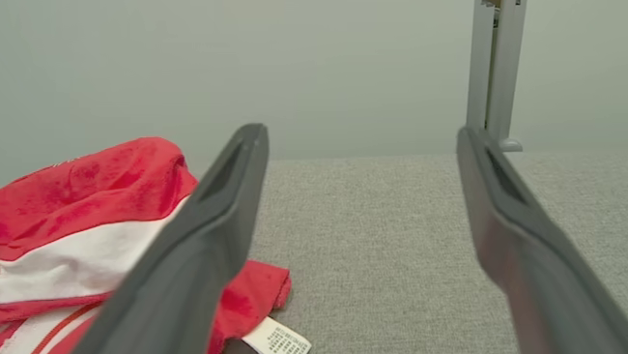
sensor-to-garment at (x=57, y=248) distance (cm) = 24.6
depth to the spot at pixel (x=149, y=297) (cm) = 6.9
range to the spot at pixel (x=606, y=157) (cm) = 45.4
which farther the spot at pixel (x=531, y=221) vs the spot at pixel (x=288, y=57) = spot at pixel (x=288, y=57)
the spot at pixel (x=271, y=207) depth from viewpoint (cm) = 41.0
